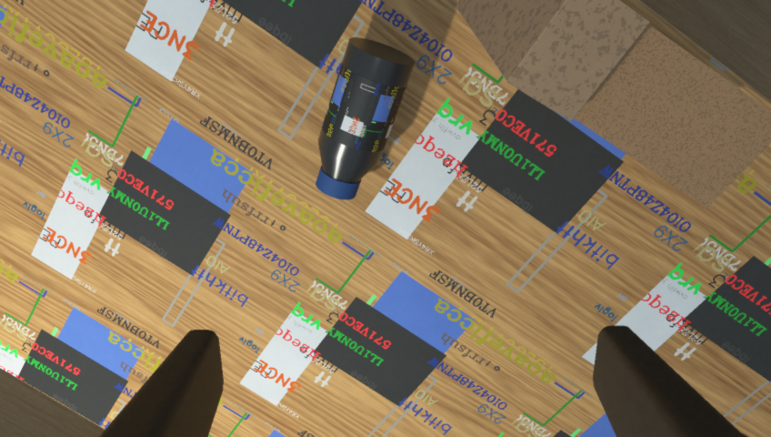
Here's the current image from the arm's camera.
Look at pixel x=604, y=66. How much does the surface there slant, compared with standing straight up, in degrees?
75 degrees
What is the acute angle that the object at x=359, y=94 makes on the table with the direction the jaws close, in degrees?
71 degrees
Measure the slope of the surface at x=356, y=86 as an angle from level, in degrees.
16 degrees
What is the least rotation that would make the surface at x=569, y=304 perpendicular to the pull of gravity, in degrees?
0 degrees
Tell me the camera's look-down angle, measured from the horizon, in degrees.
65 degrees
